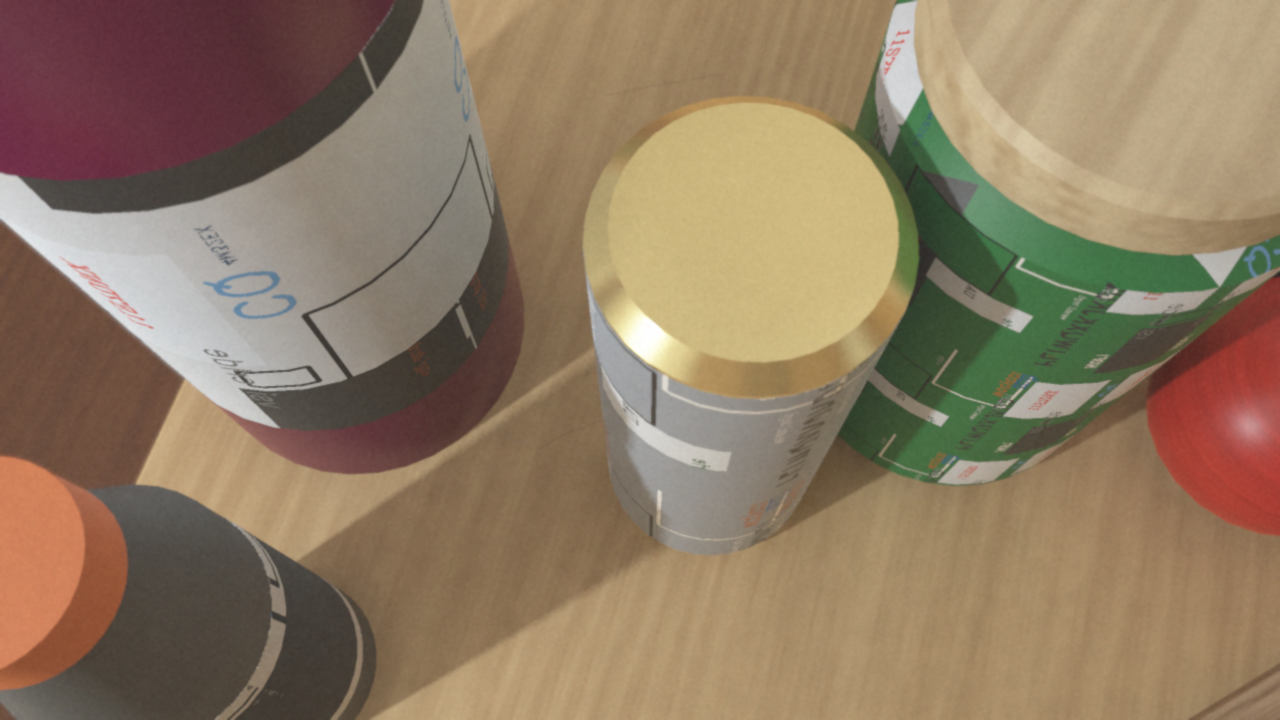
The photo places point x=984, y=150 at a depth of 16.8 centimetres.
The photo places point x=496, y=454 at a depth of 29.6 centimetres.
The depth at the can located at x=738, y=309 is 16.5 centimetres.
